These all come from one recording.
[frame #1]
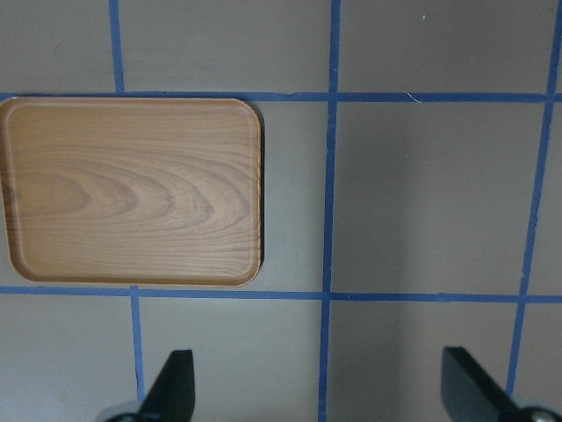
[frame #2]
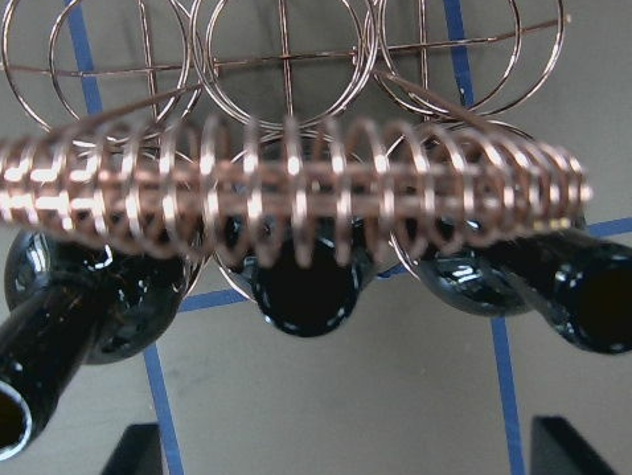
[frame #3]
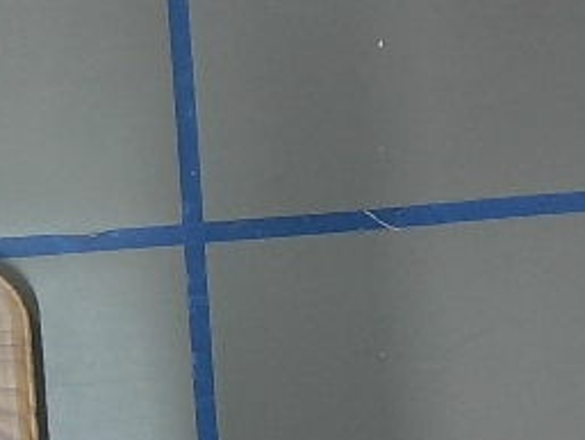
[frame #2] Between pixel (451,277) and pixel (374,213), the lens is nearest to pixel (374,213).
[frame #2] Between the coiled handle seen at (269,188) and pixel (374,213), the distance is 1.0 inches.
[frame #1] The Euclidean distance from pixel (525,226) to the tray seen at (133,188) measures 18.3 inches.
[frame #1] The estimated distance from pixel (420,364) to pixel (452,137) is 11.3 inches.
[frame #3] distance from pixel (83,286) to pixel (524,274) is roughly 8.4 inches
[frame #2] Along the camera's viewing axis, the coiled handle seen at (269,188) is 5.7 inches out.
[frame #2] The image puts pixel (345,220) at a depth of 5.9 inches.
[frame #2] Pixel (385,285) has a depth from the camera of 16.3 inches.
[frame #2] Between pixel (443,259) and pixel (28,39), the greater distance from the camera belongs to pixel (28,39).
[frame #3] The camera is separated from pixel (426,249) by 20.6 inches.
